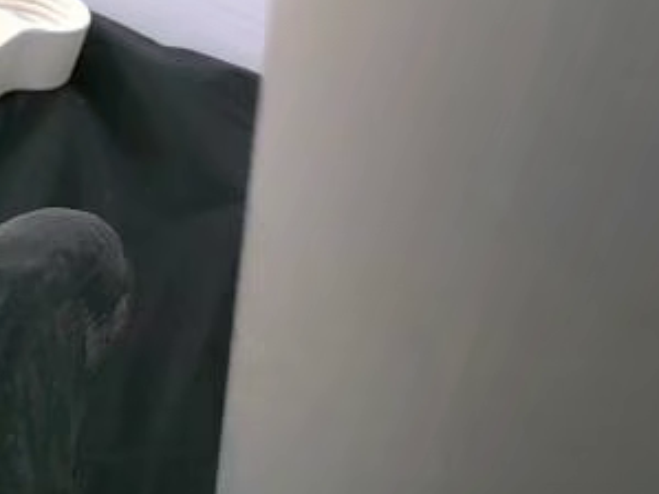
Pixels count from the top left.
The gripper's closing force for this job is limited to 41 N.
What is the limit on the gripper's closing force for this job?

The closing force is limited to 41 N.

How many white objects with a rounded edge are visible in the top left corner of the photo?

There is one such white object in the top left corner.

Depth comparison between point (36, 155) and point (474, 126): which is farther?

Point (36, 155)

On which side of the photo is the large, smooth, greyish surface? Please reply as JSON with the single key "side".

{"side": "right"}

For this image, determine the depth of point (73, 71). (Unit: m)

0.484 metres

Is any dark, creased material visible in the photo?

Yes, dark, creased material is visible.

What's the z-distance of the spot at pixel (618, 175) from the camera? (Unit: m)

0.048 metres

